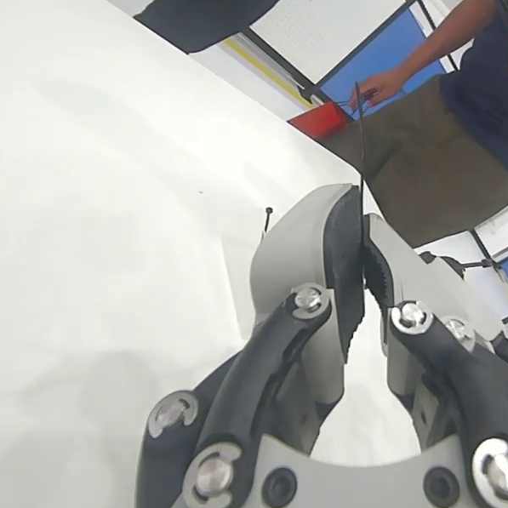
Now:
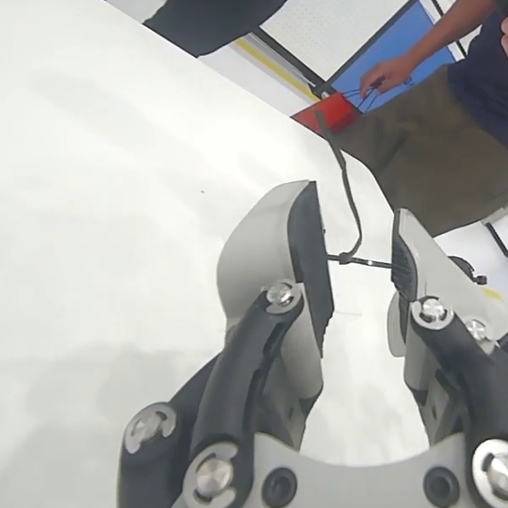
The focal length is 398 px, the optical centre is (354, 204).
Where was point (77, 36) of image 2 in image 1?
[78, 33]
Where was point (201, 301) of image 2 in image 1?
[199, 300]
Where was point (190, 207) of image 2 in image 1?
[188, 207]
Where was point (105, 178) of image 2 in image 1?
[106, 176]
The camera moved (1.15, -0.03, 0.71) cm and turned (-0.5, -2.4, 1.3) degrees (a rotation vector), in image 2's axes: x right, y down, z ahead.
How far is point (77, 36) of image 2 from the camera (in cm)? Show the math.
Same point in image 1: (78, 33)
Lens distortion: too large to triangulate
Estimated depth ~ 31.6 cm
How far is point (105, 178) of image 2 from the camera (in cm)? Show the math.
Same point in image 1: (106, 176)
Lens distortion: small
With the camera's turn undone = (106, 176) rotated by (0.5, 2.4, -1.3) degrees = (128, 179)
Shift in x = 128 - 105 = 23 px
Pixels from centre = 128 - 354 = -226 px
Depth = (focal length * move right - pixels from centre * move ahead) / shift = (398 * 1.15 - (-226) * 0.71) / 23 = (457.7 - (-160.46)) / 23 = 618.16 / 23 = 26.9 cm
